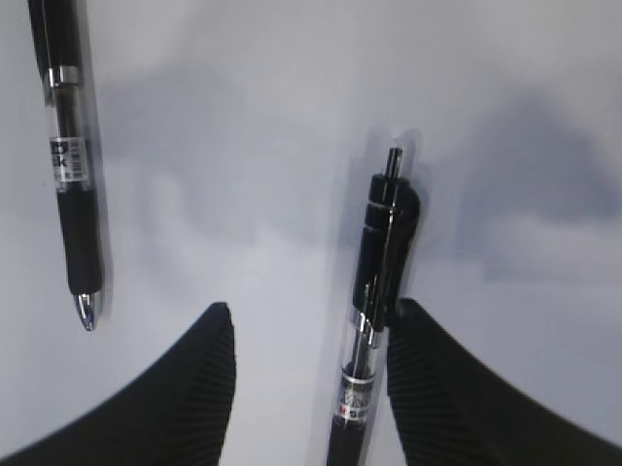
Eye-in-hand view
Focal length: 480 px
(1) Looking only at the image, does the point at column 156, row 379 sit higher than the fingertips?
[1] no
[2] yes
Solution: 1
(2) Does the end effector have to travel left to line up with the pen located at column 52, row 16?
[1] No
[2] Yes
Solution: 2
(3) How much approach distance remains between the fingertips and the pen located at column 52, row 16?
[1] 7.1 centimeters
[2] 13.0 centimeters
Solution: 1
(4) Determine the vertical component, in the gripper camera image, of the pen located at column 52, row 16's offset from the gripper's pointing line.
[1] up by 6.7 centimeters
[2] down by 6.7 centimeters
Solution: 1
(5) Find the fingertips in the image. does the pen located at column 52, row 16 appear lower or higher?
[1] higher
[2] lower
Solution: 1
